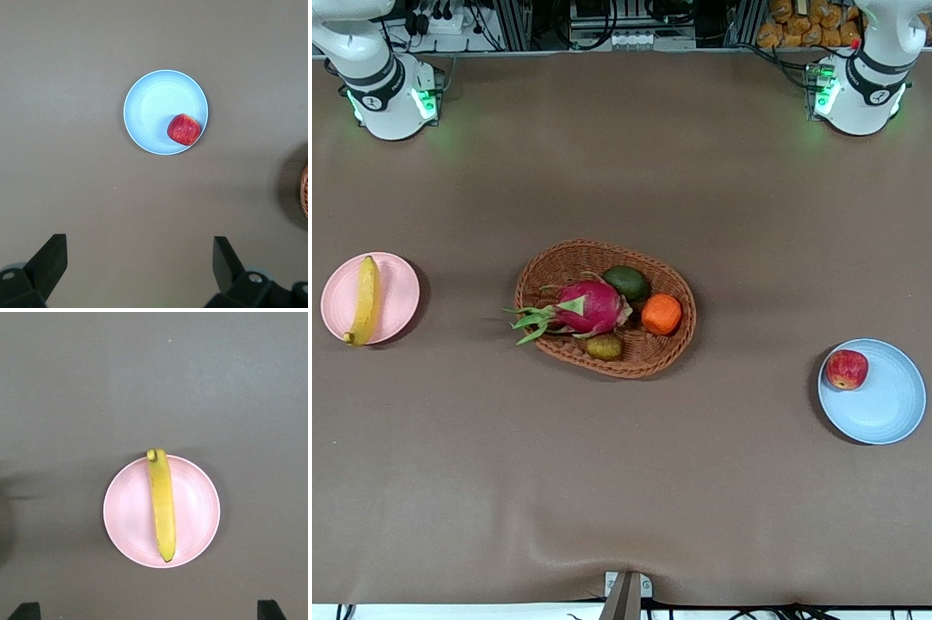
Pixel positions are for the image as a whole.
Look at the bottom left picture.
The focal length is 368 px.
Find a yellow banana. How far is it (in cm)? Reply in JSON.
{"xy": [163, 503], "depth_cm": 60.1}
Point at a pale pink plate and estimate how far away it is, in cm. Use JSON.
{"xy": [195, 520], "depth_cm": 63.9}
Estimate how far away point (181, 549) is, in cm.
64.2
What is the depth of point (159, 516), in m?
0.60
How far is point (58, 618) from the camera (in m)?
0.67
